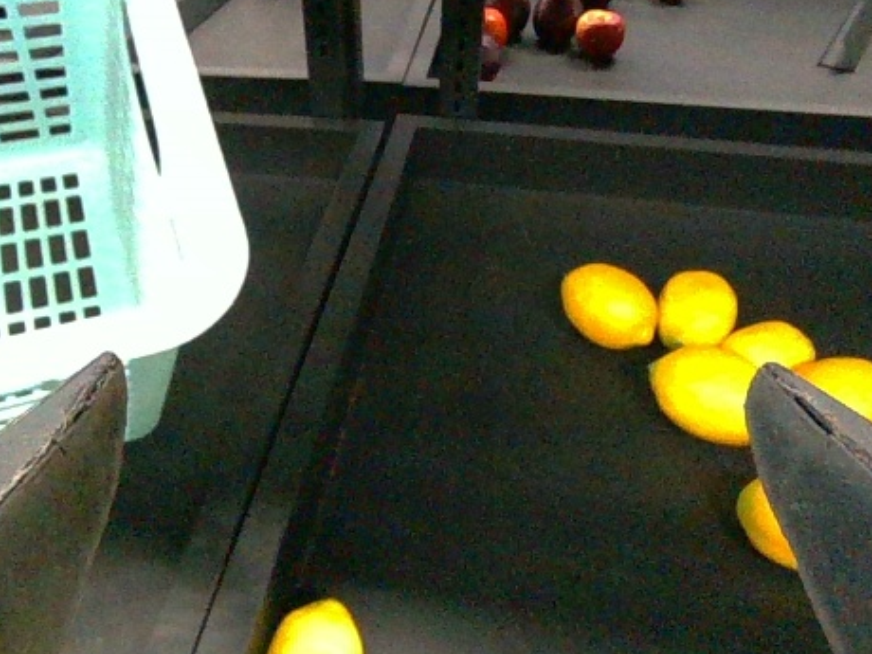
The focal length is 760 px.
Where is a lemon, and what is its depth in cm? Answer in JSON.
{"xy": [313, 634], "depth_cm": 42.5}
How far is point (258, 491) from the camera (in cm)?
48.1
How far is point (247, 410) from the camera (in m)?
0.529
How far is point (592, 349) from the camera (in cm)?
65.6
